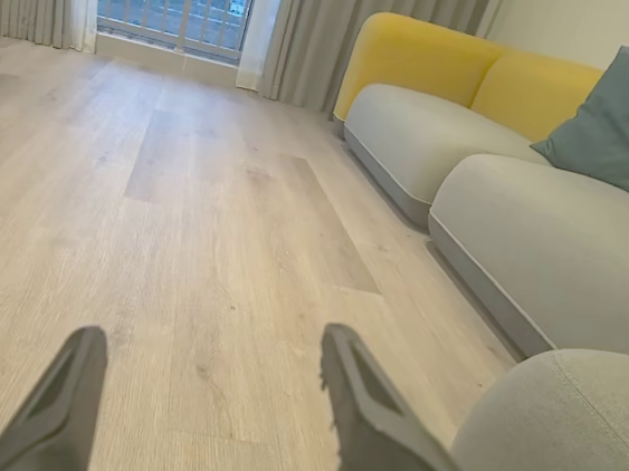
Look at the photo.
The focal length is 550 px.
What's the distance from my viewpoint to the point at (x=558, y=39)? 318 cm
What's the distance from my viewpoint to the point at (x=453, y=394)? 115 cm
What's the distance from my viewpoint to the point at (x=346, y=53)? 391 cm
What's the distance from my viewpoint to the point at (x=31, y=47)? 314 cm
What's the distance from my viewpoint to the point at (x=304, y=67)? 389 cm
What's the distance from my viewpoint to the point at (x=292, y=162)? 244 cm
